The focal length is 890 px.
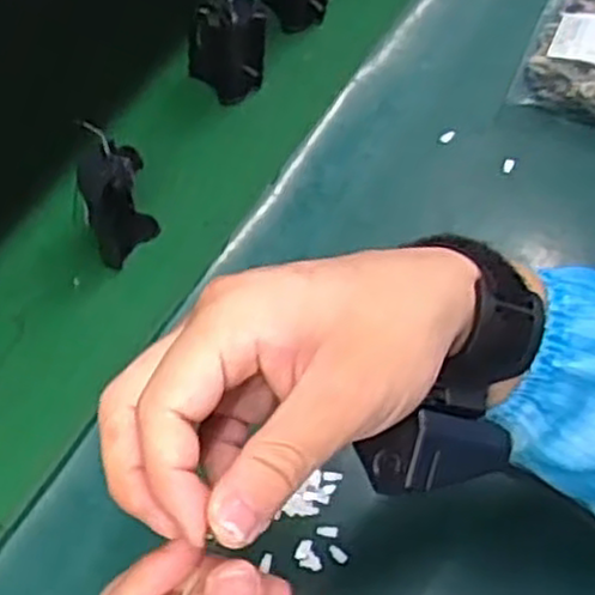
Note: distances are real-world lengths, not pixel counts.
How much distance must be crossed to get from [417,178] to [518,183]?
0.069 meters

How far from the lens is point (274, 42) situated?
0.672m

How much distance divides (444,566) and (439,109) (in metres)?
0.321

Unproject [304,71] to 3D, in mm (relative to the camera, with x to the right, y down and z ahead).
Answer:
(5, -165, 665)

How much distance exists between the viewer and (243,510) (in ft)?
0.914

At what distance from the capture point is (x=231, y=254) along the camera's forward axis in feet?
1.857

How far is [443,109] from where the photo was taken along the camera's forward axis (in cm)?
64.0

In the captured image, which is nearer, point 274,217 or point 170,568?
point 170,568

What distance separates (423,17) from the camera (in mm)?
662

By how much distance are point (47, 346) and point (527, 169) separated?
1.113ft

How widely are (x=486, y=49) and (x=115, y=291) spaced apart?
32.7cm

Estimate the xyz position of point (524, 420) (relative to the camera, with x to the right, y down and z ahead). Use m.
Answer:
(0.093, 0.051, 0.369)

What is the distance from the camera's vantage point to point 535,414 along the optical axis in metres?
0.368

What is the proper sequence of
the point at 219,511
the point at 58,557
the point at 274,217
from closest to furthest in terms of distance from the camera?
the point at 219,511
the point at 58,557
the point at 274,217

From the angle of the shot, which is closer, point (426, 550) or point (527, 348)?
point (527, 348)

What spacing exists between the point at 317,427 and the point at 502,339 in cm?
8.8

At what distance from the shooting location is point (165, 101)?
65.3cm

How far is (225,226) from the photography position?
1.919 ft

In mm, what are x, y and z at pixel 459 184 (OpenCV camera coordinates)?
(108, -75, 615)

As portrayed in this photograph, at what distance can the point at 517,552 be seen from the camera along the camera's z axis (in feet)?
1.601

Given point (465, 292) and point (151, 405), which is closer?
point (151, 405)

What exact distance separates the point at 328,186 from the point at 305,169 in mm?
19

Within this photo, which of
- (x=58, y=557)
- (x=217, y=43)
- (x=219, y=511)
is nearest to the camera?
(x=219, y=511)
